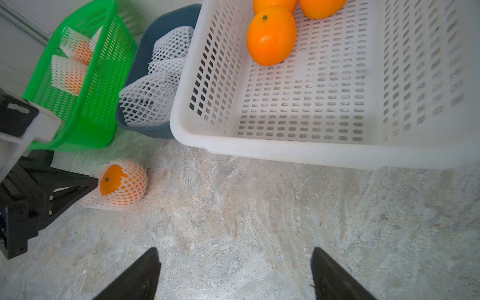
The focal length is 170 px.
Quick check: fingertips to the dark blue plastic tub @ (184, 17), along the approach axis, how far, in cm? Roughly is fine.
~37 cm.
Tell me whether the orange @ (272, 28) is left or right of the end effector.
Right.
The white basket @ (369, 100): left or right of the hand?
Right.
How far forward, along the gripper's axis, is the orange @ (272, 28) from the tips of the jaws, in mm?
~234 mm.
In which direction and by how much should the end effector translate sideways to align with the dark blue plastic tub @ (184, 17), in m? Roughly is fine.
0.10 m left.
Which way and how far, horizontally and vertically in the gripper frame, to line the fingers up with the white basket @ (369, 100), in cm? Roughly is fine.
18 cm right, 5 cm up.
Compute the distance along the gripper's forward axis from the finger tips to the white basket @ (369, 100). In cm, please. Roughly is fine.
~17 cm.
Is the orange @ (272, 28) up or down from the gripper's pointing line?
Up.
